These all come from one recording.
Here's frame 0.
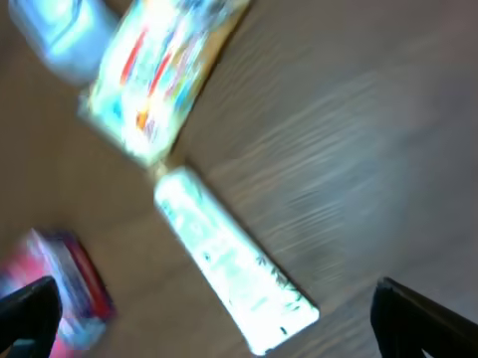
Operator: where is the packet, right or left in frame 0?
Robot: Left
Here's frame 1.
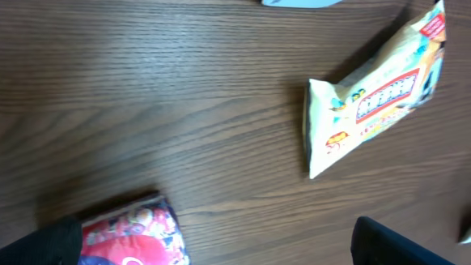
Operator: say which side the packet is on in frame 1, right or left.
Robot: Right
